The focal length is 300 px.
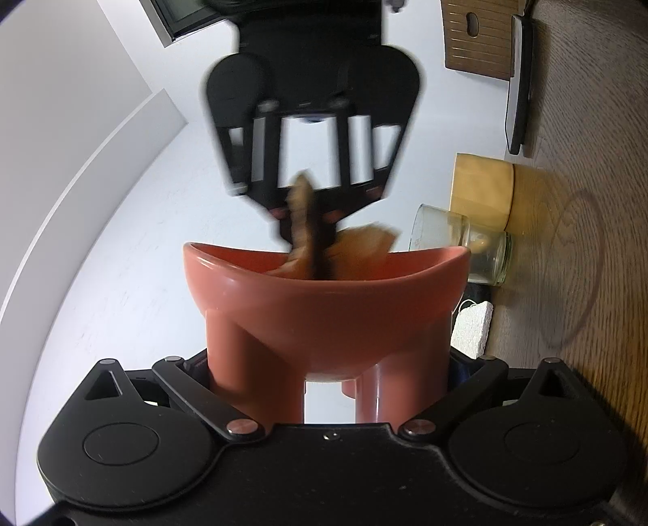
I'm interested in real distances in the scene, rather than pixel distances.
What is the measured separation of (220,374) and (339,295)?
48mm

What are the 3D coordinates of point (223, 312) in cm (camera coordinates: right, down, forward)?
(-3.3, 1.3, 8.8)

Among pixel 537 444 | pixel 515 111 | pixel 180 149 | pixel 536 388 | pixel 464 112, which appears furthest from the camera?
pixel 180 149

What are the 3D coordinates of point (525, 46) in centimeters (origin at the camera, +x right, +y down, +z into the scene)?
(18.2, -21.2, 18.5)

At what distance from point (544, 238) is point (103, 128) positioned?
6.819ft

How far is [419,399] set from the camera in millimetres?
88

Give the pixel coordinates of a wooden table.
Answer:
[587,243]

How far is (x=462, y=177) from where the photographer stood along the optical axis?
29.1 cm

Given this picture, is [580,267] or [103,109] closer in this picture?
[580,267]

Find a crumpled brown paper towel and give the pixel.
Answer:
(365, 239)

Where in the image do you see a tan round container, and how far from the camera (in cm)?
(482, 190), 29.0 cm

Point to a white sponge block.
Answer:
(472, 328)

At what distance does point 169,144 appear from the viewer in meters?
1.501

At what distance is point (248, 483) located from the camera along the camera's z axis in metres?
0.044

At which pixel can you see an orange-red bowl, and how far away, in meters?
[324, 308], 0.079 meters

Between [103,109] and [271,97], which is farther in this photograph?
[103,109]

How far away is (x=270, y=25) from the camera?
99 mm

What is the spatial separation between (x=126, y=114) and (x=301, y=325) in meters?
2.075

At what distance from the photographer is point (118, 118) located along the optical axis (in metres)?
1.355

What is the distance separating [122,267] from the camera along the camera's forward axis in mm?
1098

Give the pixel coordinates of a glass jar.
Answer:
(487,255)

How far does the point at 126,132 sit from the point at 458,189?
181.2cm

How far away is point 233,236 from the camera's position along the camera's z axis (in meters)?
0.976
